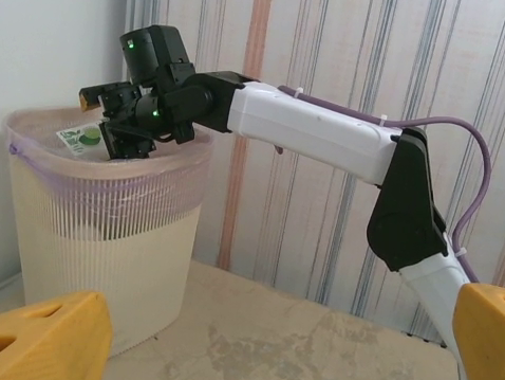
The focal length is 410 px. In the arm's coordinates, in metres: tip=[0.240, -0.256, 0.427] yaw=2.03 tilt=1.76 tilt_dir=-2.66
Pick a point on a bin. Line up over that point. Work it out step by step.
Bin: pixel (99, 220)
Going straight down, the gripper lands: below the picture
Error right in the picture ≈ -0.186 m
Error up in the picture ≈ 0.361 m
Picture right, in the arm's axes = (cos(yaw), sin(yaw)) = (cos(2.03), sin(2.03)) = (-0.443, 0.896)
Picture up, in the arm's axes = (-sin(yaw), cos(yaw)) = (-0.896, -0.443)
Move = error right × picture right + error up × picture up = -0.186 × (-0.443, 0.896) + 0.361 × (-0.896, -0.443) = (-0.241, -0.327) m
Goal = tip + move = (0.240, -0.256) + (-0.241, -0.327) = (-0.001, -0.583) m
Length of the move = √((-0.241)² + (-0.327)²) = 0.406 m
Lined up before the move (within 0.02 m)? 0.406 ≥ 0.02, so no
